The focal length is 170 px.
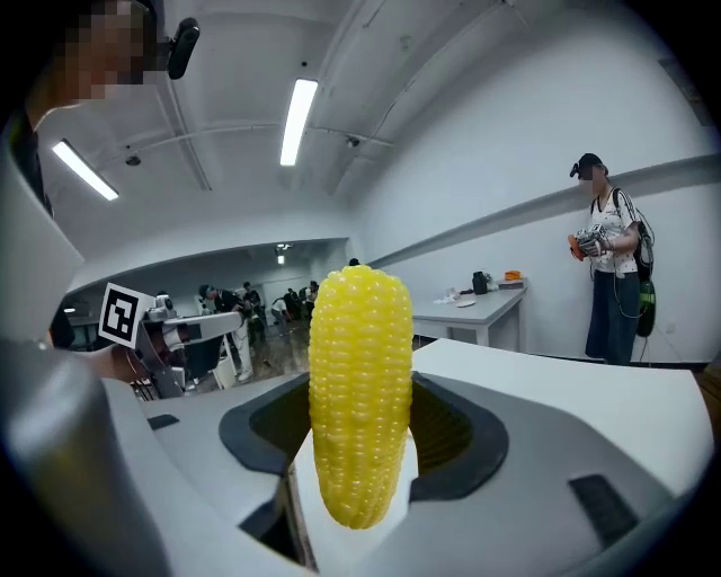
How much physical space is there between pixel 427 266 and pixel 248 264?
5.35m

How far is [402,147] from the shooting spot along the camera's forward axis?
1.95 metres

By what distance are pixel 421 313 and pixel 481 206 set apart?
121.7 cm

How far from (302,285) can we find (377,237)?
145.10 inches

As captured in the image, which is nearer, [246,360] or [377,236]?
[246,360]

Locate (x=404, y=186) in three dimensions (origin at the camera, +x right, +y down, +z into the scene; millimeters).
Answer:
(610, -1433, 2135)

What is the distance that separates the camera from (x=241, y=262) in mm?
4836

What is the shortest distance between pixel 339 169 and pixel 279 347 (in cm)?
386.3

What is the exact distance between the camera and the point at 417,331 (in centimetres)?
270.1

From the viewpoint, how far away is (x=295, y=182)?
9.417ft

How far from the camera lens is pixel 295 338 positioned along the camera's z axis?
13.613 feet

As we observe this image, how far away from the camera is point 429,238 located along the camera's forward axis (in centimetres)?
202.0

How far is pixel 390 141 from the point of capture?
206.0 centimetres

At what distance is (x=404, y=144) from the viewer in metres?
1.91

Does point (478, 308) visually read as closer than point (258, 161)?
Yes

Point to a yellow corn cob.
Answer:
(358, 394)

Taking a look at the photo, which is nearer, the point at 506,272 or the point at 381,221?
the point at 506,272

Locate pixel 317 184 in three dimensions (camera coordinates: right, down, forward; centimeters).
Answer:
(-91.1, -216.4, 313.8)
